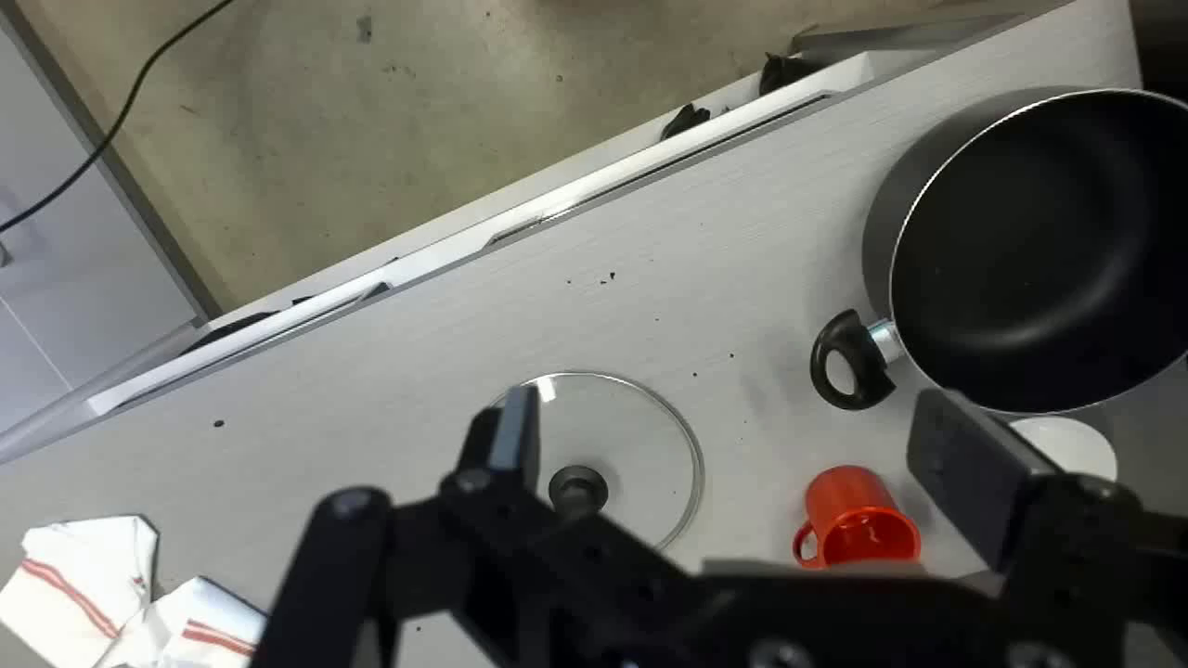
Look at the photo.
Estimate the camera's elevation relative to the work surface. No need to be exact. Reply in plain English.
The lens's height over the work surface is 61 centimetres.
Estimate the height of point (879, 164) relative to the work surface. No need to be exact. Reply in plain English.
Measured up from the work surface, point (879, 164) is at 0 centimetres.
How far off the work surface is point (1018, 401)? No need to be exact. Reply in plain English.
Point (1018, 401) is 9 centimetres above the work surface.
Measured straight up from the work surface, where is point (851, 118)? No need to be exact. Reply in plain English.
Measured up from the work surface, point (851, 118) is at 0 centimetres.
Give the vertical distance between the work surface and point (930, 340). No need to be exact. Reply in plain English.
Point (930, 340) is 2 centimetres above the work surface.
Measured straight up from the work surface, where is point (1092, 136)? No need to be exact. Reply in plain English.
Point (1092, 136) is 2 centimetres above the work surface.
